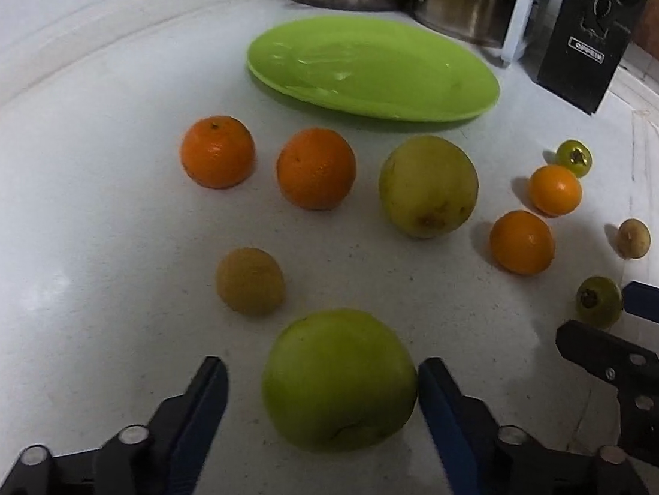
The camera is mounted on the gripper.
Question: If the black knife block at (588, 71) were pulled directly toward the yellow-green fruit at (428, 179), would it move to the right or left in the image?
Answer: left

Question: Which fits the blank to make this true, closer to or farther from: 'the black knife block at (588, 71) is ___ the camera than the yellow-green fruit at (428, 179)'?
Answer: farther from

